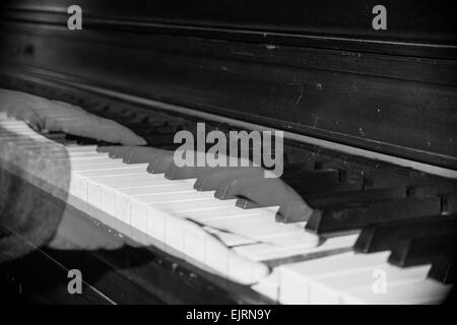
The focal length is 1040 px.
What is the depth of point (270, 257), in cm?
61.1
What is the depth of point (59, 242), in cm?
84.4
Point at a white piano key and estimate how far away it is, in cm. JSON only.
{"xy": [363, 282], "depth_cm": 57.5}
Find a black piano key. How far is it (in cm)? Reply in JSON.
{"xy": [372, 214], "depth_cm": 65.9}
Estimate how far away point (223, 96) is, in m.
0.966
